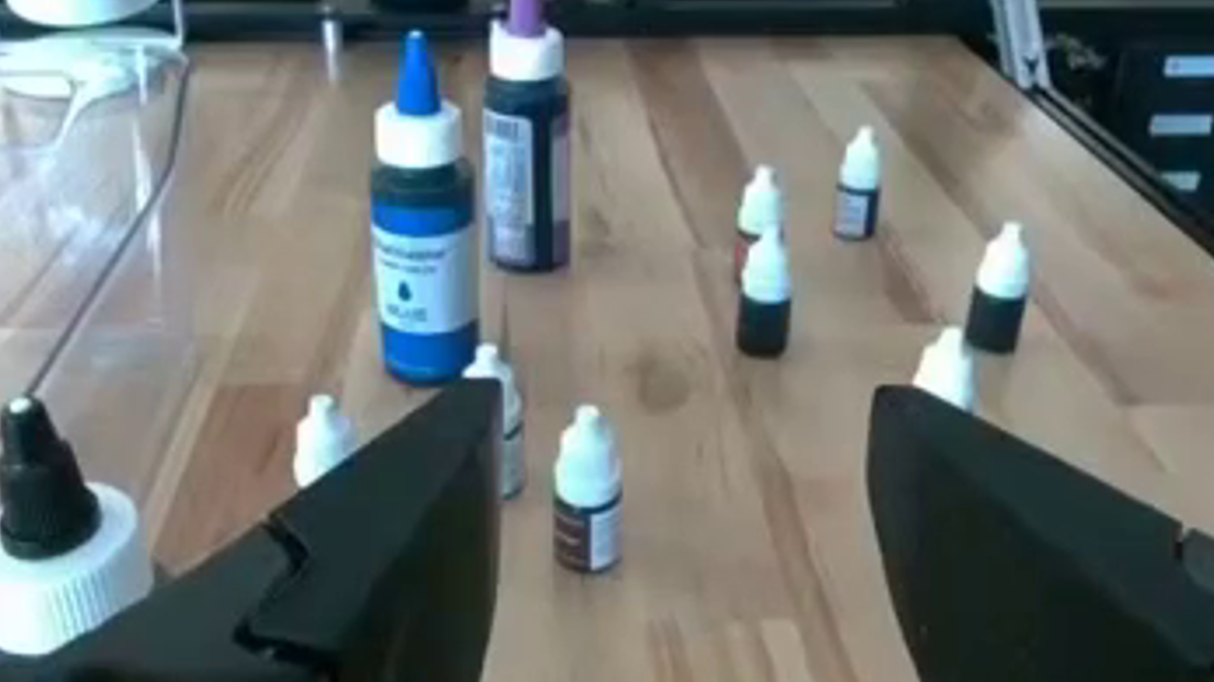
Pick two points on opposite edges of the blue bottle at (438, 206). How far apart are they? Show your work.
Actual size ≈ 3.3 cm
Endpoints: (374, 210), (475, 205)
Size in the image = √((475 - 374)² + (210 - 205)²) = 101 px
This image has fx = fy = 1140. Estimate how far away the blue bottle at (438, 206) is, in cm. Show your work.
Depth = focal length × actual size / size in the image = 1140 × 3.3 / 101 = 37.2 cm
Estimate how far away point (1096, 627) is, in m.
0.069
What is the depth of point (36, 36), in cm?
70.5
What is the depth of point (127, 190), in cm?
53.3
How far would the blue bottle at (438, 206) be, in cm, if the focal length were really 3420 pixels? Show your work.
Depth = focal length × actual size / size in the image = 3420 × 3.3 / 101 = 111.7 cm
